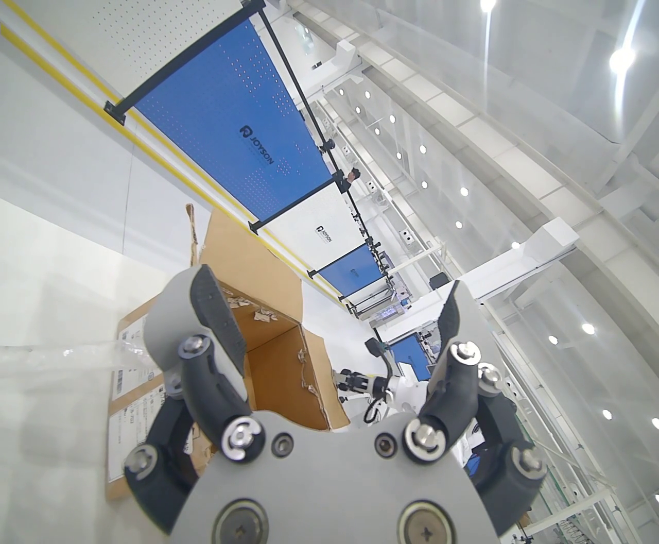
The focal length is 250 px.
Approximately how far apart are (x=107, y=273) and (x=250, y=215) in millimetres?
2348

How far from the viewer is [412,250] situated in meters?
8.515

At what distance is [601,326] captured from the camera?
6.009 metres

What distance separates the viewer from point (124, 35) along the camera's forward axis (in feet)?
4.042

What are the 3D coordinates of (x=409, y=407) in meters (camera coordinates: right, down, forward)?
(0.169, 0.311, 0.556)

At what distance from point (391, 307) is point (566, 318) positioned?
5.266 meters

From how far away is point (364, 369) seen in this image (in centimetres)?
435.6

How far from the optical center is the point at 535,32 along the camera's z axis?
5.153 meters

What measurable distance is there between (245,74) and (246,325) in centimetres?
187.2

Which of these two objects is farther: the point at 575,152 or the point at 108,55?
the point at 575,152

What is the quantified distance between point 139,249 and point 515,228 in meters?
8.865

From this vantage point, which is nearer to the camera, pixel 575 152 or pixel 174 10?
pixel 174 10

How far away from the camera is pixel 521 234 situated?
712.0cm

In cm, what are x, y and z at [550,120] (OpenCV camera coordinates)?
(565.4, -400.7, 602.3)

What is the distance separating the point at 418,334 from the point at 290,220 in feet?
19.272

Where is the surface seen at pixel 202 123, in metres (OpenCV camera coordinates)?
(-0.976, -1.089, 1.740)

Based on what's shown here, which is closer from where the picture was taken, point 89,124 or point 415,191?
point 89,124

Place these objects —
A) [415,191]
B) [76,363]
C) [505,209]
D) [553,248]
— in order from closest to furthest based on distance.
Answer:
[76,363] < [553,248] < [505,209] < [415,191]

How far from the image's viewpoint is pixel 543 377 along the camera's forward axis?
7.587 meters

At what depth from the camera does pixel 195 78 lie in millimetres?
1515

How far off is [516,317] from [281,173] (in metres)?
9.319

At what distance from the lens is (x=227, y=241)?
413 mm

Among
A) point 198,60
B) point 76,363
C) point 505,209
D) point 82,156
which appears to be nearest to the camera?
point 76,363
